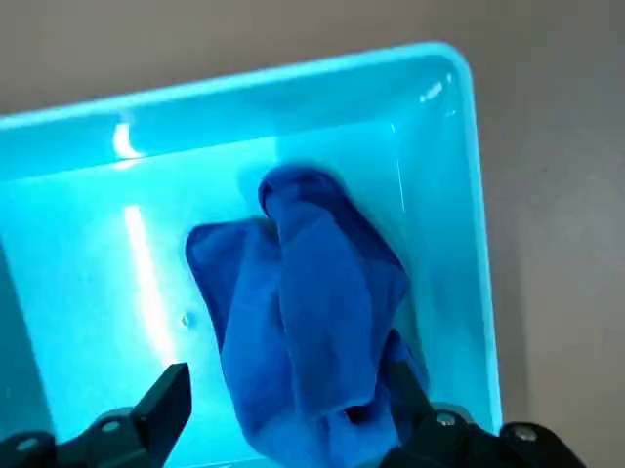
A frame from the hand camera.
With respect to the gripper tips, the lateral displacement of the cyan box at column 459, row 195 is 3 inches right.
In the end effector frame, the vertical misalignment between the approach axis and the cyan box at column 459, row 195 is 3 inches up.
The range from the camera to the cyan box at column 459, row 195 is 6 inches.
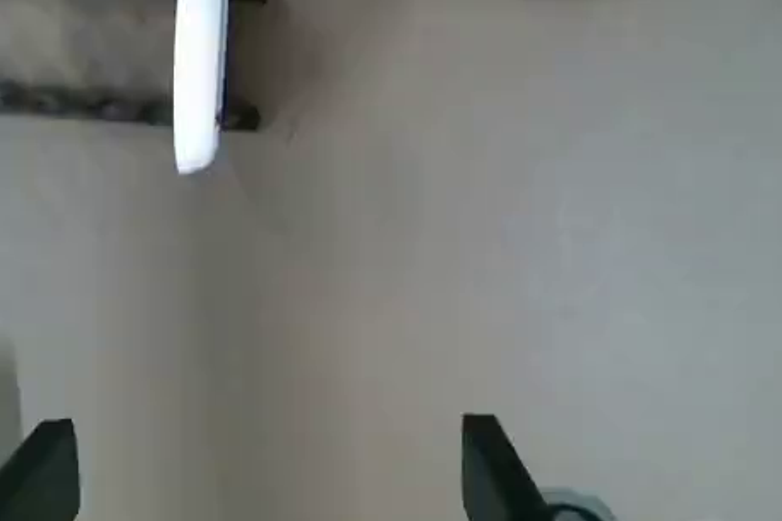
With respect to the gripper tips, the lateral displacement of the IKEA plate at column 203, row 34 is 2 inches left.
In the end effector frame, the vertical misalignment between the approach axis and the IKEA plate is 5 inches up.
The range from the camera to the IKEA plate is 15 inches.
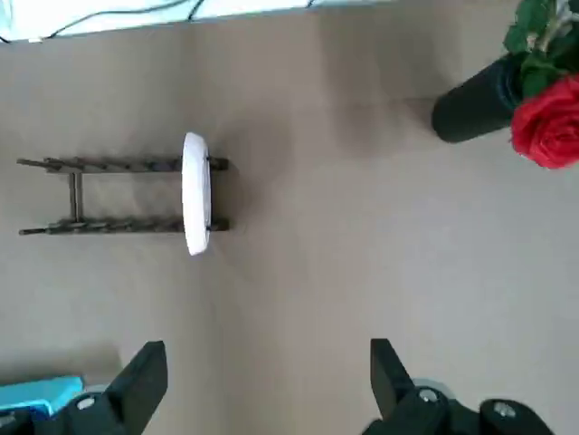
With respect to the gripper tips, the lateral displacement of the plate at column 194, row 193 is 5 inches left.
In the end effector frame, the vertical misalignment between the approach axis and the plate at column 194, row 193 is 2 inches up.
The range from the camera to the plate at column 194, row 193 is 18 inches.
